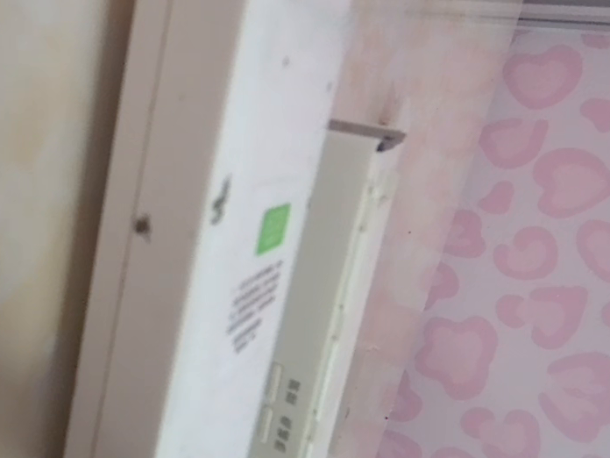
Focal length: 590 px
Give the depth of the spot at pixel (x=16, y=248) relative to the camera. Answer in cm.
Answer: 6.5
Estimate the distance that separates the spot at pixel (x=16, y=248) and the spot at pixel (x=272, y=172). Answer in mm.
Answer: 39
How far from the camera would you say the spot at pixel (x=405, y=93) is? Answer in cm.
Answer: 27.7
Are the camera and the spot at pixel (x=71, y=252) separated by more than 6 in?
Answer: No
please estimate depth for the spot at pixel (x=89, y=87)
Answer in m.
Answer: 0.073
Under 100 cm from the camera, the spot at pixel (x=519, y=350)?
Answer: Yes
